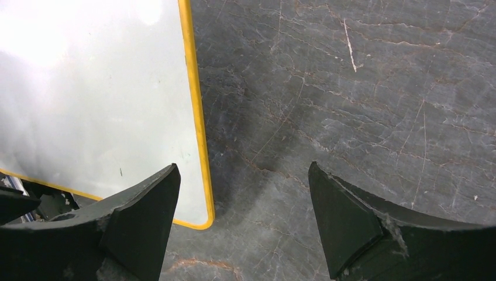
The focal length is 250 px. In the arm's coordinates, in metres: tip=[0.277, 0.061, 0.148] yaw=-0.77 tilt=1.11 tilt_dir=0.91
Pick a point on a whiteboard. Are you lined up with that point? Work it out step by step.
Whiteboard: at (102, 114)
Going straight down, the gripper lands at: (274, 182)
Offset right in the image ≈ -0.150 m
Offset up in the image ≈ 0.062 m
Image right, in the arm's axes = (cos(yaw), sin(yaw)) = (cos(-0.77), sin(-0.77)) = (0.718, -0.696)
Image up, in the arm's axes = (-sin(yaw), cos(yaw)) = (0.696, 0.718)
Move = offset right × image right + offset up × image up = -0.150 × (0.718, -0.696) + 0.062 × (0.696, 0.718) = (-0.065, 0.149) m
Goal = tip + move = (0.277, 0.061) + (-0.065, 0.149) = (0.212, 0.210) m
Distance to move = √((-0.065)² + 0.149²) = 0.163 m
Lined up (within 0.02 m)? 0.163 ≥ 0.02, so no
